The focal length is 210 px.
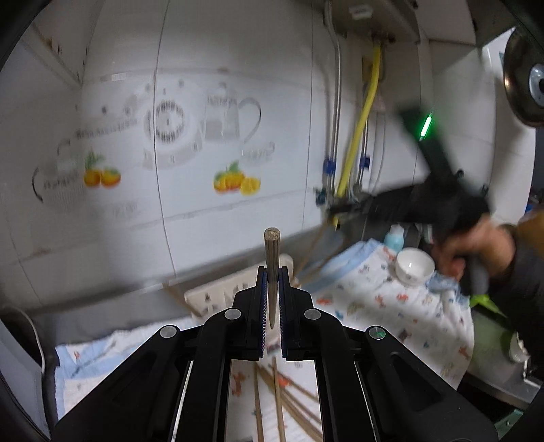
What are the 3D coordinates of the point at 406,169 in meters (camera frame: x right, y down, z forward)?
(0.423, -0.163, 0.562)

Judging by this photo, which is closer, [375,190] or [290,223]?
[290,223]

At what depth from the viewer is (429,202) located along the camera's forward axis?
12.8 cm

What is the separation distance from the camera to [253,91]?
1.091 feet

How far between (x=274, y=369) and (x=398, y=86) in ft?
2.68

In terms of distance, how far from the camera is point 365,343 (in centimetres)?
6.3

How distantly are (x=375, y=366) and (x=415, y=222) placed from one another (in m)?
0.13

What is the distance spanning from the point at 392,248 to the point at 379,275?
0.10 metres

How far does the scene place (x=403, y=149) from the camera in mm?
548

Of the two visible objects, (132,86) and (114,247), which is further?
(114,247)

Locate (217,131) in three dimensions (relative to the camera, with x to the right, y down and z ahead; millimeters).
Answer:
(-95, -152, 326)

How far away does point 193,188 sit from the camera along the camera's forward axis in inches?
13.33

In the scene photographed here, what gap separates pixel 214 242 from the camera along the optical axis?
1.312 ft

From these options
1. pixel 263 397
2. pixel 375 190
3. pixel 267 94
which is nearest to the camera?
pixel 263 397

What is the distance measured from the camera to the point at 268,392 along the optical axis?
0.26 m

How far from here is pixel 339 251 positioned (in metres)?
0.66

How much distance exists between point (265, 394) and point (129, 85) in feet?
1.71

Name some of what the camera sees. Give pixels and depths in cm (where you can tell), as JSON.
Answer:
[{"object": "cream slotted utensil holder", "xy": [210, 299], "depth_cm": 31.0}, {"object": "brown wooden chopstick", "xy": [272, 252]}, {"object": "printed cloth", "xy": [374, 306], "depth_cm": 43.3}, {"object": "blue bottle", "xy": [394, 236], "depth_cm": 57.5}, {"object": "white bowl", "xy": [412, 268]}]
